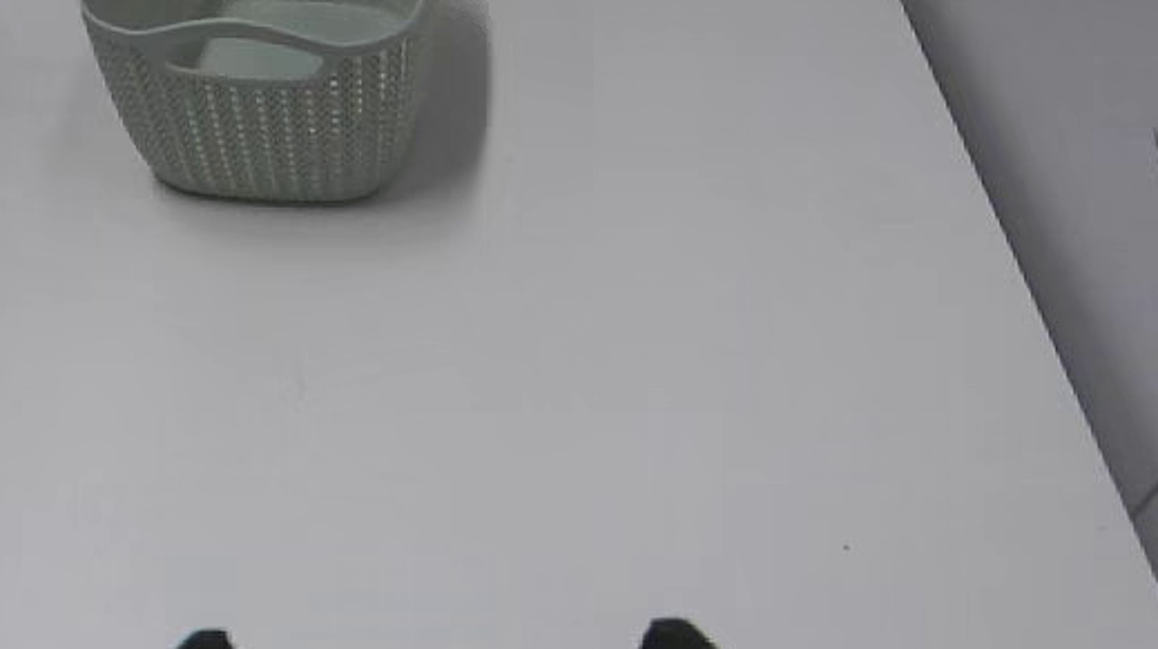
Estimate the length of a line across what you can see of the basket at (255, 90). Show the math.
Actual size: about 13.6 cm
Edge pixels: (110, 93), (422, 93)
Size in the image = 422 - 110 = 312 px
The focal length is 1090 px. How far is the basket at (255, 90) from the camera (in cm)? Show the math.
Distance = focal length * actual size / size in the image = 1090 * 13.6 / 312 = 47.5 cm
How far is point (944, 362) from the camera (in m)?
0.46
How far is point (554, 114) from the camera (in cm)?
56.0
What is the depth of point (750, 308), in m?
0.48
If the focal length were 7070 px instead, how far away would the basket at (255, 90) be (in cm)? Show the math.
Distance = focal length * actual size / size in the image = 7070 * 13.6 / 312 = 308.2 cm
